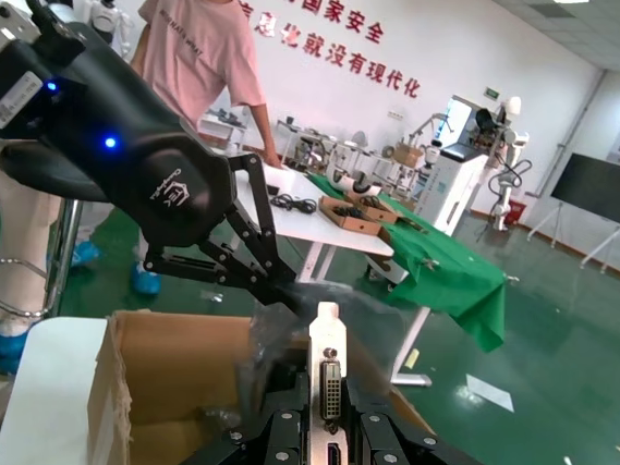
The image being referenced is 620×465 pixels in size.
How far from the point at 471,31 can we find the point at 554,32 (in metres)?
1.30

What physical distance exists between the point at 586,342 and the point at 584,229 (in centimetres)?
343.3

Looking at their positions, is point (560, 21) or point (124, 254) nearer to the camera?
point (124, 254)

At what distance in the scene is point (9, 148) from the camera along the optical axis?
105.3cm

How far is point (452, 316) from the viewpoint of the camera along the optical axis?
197.2 cm

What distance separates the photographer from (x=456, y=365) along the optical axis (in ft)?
8.44

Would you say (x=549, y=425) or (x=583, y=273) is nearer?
(x=549, y=425)

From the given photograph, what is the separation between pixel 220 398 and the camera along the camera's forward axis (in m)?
0.57

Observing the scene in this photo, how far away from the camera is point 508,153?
3.04 meters

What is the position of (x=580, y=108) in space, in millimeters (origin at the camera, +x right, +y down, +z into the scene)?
(4511, -2075, 7116)

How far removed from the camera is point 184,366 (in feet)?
1.72

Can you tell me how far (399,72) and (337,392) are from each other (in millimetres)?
6775

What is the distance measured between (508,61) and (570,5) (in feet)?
3.60

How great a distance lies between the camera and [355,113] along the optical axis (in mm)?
6373

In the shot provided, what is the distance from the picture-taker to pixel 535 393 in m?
2.56

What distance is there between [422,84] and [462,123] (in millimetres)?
927

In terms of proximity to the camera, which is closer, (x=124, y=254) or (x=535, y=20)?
(x=124, y=254)

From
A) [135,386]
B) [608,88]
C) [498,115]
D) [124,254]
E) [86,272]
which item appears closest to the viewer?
[135,386]

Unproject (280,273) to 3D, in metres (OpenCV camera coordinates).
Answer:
(-0.022, 0.030, 0.315)

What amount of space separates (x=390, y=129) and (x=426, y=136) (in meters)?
0.63

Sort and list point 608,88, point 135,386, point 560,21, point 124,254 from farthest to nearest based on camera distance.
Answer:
point 608,88, point 560,21, point 124,254, point 135,386

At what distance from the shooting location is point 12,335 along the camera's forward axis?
1402mm

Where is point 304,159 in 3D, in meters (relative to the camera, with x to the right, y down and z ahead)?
(-0.080, -1.034, 6.057)
